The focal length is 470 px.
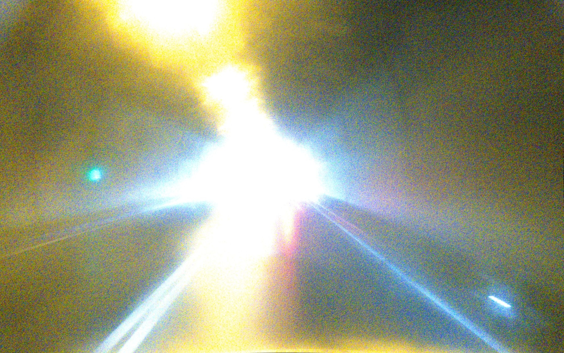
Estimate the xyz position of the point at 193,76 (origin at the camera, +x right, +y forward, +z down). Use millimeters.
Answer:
(-3454, 17644, -3438)

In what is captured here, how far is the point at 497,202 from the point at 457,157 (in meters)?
2.32

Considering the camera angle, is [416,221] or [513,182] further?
[416,221]

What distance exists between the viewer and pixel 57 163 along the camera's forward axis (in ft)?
48.4

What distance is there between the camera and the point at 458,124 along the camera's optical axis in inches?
383

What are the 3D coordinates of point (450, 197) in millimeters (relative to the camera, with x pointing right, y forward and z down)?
(3472, 10077, 490)

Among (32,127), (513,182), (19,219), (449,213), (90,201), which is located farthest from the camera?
(90,201)

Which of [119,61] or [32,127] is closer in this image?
[32,127]

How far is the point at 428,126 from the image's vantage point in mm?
11783

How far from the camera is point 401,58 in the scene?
12.3 metres

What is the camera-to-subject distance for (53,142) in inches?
560

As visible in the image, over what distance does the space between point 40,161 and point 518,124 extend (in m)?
12.1

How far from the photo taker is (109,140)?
1899cm

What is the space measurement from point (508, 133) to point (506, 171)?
604mm

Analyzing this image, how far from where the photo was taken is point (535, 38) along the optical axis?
6.76m

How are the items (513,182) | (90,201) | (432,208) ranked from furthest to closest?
(90,201) → (432,208) → (513,182)

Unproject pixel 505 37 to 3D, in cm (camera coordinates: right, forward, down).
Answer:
(348, 753, -206)

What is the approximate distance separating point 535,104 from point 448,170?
3.58 metres

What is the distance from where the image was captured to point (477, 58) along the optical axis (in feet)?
28.1

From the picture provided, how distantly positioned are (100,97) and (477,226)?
550 inches

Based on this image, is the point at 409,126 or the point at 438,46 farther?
the point at 409,126

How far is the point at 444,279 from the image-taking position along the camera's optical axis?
652 cm

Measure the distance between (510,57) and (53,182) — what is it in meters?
12.7
